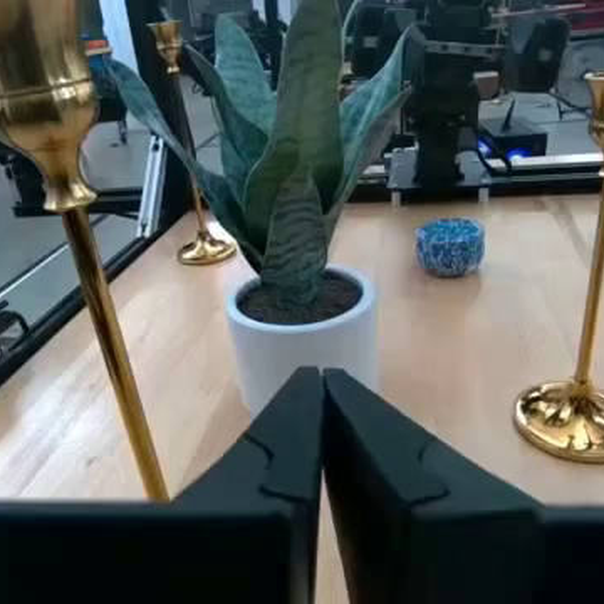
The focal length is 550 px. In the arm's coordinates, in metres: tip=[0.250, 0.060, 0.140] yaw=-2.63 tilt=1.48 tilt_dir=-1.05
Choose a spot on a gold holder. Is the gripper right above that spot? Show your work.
Gold holder: pixel (576, 420)
Spot straight below the gripper: below the picture
Gap right in the picture: about 0.141 m
Gap up in the picture: about 0.155 m
Picture right, in the arm's axes = (cos(yaw), sin(yaw)) = (cos(-2.63), sin(-2.63)) = (-0.872, -0.490)
Picture up, in the arm's axes = (-sin(yaw), cos(yaw)) = (0.490, -0.872)
Move = gap right * picture right + gap up * picture up = 0.141 * (-0.872, -0.490) + 0.155 * (0.490, -0.872) = (-0.047, -0.204) m
New position = tip + move = (0.250, 0.060) + (-0.047, -0.204) = (0.203, -0.144) m
Distance to move = sqrt((-0.047)^2 + (-0.204)^2) = 0.209 m
Lined up (within 0.02 m)? 0.209 >= 0.02, so no
